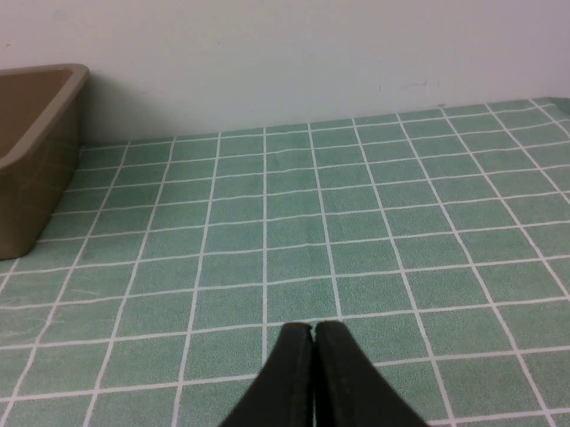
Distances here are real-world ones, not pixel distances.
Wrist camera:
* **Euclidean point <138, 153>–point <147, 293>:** 227 mm.
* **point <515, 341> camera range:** 314 mm.
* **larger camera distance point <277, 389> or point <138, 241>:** Point <138, 241>.
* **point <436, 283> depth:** 360 mm.
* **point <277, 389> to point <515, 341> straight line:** 270 mm.
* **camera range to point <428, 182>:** 468 mm.
